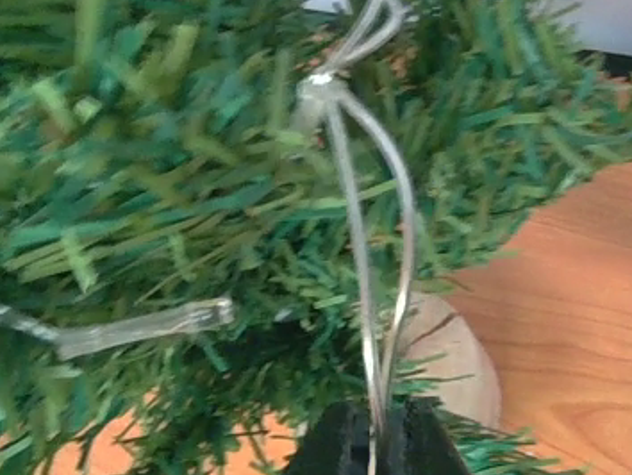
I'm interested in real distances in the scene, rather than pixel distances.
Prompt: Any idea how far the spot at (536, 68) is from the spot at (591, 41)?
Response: ~32.5 cm

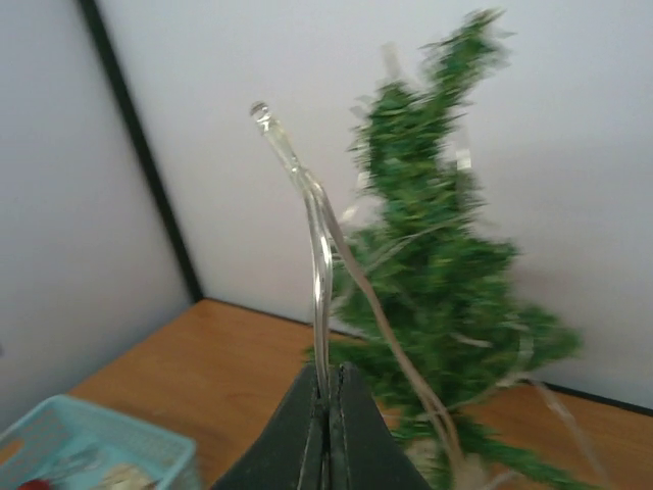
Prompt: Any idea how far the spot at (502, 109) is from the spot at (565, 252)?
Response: ~19.1 cm

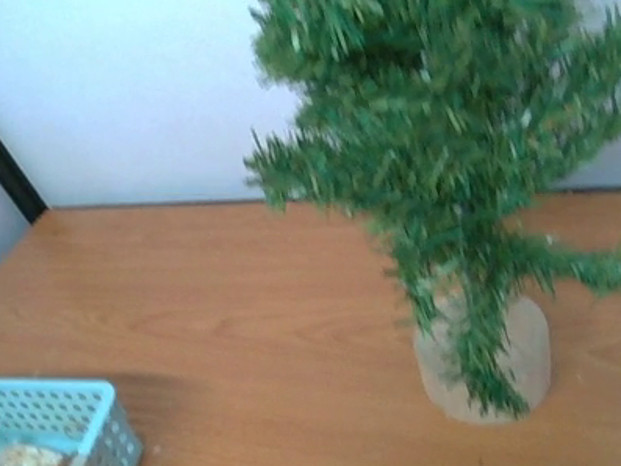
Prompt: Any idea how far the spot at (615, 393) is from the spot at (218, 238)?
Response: ~44.2 cm

